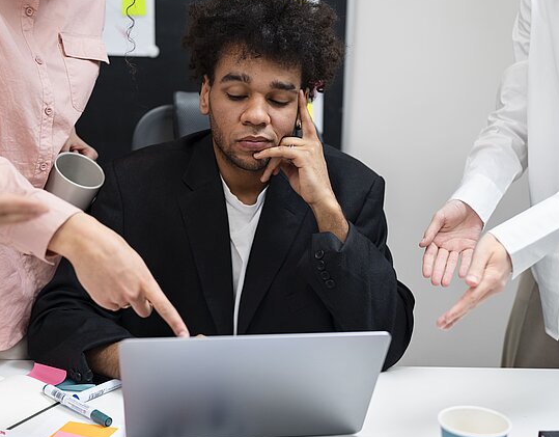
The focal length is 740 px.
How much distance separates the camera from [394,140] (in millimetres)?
2556

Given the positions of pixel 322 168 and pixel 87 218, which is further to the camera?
pixel 322 168

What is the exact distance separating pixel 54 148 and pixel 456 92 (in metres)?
1.51

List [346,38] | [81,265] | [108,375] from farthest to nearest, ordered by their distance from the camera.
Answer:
[346,38] → [108,375] → [81,265]

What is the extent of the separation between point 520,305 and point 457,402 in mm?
744

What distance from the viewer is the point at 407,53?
2500mm

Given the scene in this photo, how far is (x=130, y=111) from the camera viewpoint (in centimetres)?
245

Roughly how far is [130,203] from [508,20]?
59.5 inches

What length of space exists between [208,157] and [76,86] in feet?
1.10

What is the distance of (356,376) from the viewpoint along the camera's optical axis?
1087 mm

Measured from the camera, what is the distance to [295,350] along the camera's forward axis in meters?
1.04

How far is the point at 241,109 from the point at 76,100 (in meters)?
0.35

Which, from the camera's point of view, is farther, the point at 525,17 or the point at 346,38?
the point at 346,38

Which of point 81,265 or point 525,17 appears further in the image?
point 525,17

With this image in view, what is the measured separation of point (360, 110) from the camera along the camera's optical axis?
8.30ft

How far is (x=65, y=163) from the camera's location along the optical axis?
1.58 meters

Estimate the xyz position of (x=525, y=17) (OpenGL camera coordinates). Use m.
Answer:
(0.60, 0.49, -1.83)

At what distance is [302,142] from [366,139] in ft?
3.29

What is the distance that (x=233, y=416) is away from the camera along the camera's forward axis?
112cm

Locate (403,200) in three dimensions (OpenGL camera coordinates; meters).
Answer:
(0.43, 0.06, -2.60)

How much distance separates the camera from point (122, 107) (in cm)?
244

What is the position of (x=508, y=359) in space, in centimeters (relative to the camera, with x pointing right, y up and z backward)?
(62, -38, -202)

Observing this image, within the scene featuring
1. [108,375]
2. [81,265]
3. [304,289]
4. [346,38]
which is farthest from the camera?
[346,38]
